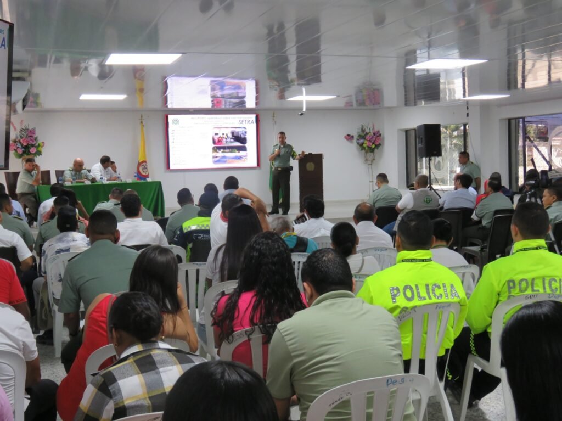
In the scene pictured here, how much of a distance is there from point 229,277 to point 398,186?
12598 mm

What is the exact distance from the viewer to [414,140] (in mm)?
15477

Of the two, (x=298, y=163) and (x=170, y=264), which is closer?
(x=170, y=264)

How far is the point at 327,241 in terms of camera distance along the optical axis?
5008 mm

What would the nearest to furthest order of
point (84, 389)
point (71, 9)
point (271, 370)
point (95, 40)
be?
1. point (271, 370)
2. point (84, 389)
3. point (71, 9)
4. point (95, 40)

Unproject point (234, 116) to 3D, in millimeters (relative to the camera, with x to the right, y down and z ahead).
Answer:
(-1168, -2378, 14875)

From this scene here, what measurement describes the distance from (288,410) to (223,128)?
1316 cm

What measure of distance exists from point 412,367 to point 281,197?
35.3ft

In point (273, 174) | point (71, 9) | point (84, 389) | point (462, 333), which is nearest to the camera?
point (84, 389)

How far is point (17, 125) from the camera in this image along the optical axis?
13.2 m

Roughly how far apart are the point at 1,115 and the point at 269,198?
500 inches

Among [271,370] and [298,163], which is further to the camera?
[298,163]

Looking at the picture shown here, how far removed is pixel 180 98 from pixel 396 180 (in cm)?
697

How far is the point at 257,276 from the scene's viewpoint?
2.49 m

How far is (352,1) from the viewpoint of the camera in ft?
13.6

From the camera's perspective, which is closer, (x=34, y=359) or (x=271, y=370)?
(x=271, y=370)

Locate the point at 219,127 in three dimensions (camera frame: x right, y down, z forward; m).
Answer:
(-1.54, -2.09, 14.77)

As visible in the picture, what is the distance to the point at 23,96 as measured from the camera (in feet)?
26.7

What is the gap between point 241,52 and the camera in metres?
6.06

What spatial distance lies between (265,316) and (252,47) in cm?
392

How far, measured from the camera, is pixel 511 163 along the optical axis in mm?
13148

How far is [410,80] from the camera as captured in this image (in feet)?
28.1

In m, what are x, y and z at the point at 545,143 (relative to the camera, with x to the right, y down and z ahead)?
(5.53, -1.40, 12.34)
